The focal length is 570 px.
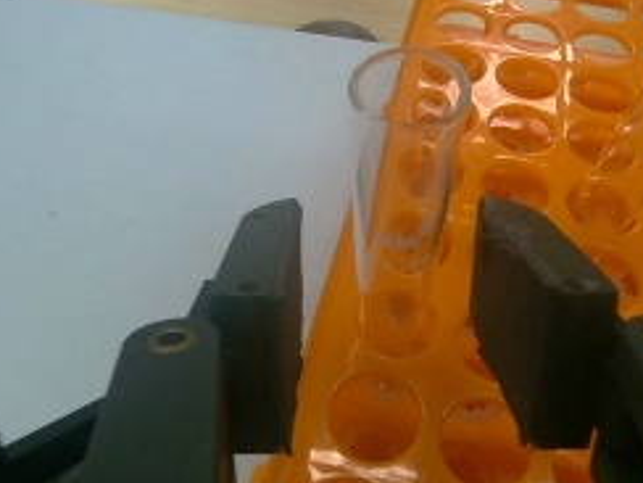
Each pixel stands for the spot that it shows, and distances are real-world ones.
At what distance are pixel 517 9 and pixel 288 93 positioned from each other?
0.314ft

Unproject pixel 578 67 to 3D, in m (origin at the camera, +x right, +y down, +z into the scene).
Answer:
(0.080, -0.054, 0.174)

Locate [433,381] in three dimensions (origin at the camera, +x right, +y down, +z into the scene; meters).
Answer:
(0.024, 0.029, 0.119)

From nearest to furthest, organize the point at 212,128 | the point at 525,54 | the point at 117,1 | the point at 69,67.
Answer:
the point at 525,54 → the point at 212,128 → the point at 69,67 → the point at 117,1

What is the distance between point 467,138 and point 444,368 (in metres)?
0.069

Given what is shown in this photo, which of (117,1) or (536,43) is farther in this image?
(117,1)

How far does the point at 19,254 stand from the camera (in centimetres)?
19.8

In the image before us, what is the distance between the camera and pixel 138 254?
197 mm

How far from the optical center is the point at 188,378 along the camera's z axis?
0.066m

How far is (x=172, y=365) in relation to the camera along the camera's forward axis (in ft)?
0.224

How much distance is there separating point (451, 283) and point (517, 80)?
0.262 ft

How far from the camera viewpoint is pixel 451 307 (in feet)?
0.422

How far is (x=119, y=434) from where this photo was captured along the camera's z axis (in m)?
0.058

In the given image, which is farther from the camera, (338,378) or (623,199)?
(623,199)

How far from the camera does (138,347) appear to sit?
0.072 metres

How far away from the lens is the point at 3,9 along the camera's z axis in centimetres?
27.9

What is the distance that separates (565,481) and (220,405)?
0.078m

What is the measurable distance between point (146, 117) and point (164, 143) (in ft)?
0.058

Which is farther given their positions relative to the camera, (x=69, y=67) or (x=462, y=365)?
(x=69, y=67)

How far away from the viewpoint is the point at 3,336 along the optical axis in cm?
18.0

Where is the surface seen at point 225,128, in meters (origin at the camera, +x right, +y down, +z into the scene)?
(-0.038, -0.045, 0.231)

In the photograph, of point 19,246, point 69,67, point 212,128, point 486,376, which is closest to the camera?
point 486,376

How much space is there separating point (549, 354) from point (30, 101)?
0.236 meters
